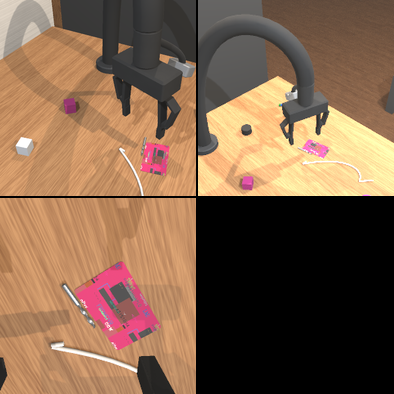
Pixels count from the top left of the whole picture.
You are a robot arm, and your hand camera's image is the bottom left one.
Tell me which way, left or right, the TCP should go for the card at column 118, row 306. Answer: right
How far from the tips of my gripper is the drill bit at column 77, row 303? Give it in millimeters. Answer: 69mm
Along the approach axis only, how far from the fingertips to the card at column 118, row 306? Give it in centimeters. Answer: 7.2cm
